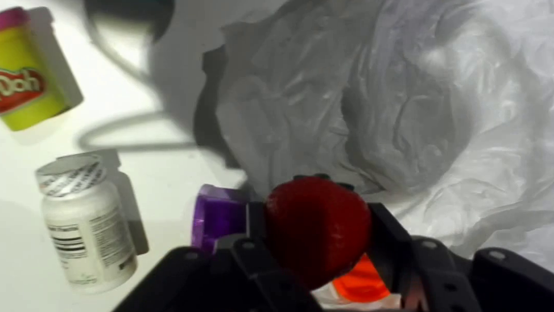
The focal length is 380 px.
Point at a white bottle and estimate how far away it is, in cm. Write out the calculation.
Location: (83, 217)
Opposite edges: (66, 156), (105, 290)
Span in pixels = √((105 - 66)² + (290 - 156)²) = 140 px
Real span ≈ 9.3 cm
Distance from the camera = focal length · real span / span in pixels = 380 · 9.3 / 140 = 25.2 cm
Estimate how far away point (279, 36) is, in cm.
22.5
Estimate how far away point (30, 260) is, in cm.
28.4
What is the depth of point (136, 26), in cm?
23.7
